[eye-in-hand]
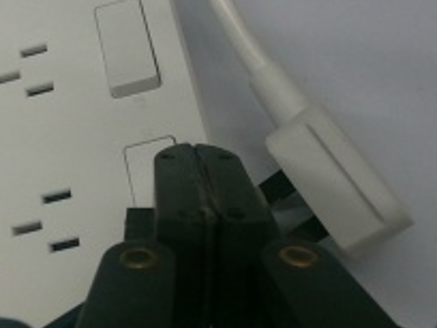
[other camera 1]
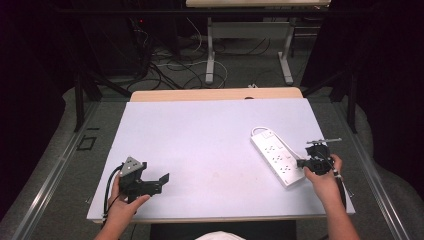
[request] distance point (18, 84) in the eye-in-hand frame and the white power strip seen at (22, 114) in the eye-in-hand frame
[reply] 0.9 centimetres
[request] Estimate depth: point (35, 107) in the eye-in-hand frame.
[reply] 12.3 centimetres
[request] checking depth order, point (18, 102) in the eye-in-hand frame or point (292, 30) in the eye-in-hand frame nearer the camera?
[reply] point (18, 102) in the eye-in-hand frame
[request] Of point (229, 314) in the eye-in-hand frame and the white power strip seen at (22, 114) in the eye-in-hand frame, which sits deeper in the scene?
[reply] the white power strip seen at (22, 114) in the eye-in-hand frame
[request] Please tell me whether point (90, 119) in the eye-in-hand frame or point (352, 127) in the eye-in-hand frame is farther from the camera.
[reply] point (352, 127) in the eye-in-hand frame
